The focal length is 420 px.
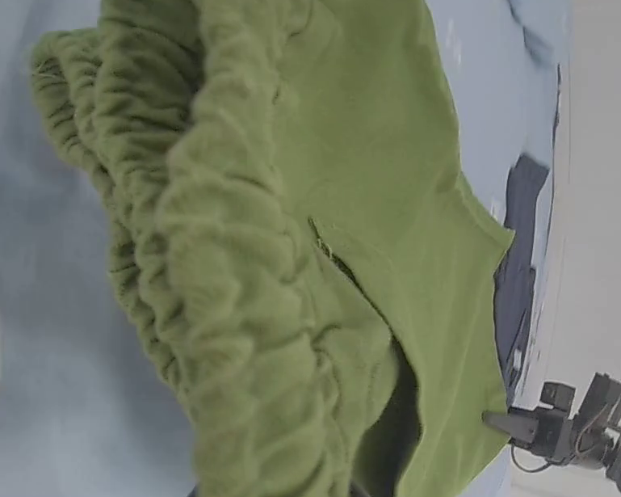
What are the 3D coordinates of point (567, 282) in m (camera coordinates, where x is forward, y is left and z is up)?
(0.915, -0.612, -0.079)

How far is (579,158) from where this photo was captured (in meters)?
0.946

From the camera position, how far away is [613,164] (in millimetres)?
893

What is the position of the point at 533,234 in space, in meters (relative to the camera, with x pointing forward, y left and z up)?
(0.711, -0.402, 0.025)

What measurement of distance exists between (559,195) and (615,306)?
30.1cm

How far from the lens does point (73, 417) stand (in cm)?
11.5

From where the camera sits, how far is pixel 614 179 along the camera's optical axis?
2.911ft

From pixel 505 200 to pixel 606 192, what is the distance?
558 millimetres

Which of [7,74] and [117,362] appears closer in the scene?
[7,74]

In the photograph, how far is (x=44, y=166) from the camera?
0.103 metres

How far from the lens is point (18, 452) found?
0.328 feet

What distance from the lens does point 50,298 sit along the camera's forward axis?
108 millimetres

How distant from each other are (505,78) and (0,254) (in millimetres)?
607

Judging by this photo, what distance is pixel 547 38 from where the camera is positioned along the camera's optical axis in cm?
64.3

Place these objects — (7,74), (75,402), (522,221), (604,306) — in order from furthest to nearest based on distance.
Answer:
(604,306) > (522,221) > (75,402) > (7,74)

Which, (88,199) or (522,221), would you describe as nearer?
(88,199)

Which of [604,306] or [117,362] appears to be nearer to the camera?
[117,362]

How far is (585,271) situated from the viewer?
2.935ft

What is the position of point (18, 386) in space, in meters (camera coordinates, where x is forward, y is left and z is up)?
(0.100, 0.083, -0.040)

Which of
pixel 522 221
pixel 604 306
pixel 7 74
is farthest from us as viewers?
pixel 604 306

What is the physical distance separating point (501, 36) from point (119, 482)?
63.3cm

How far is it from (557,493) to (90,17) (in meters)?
1.144
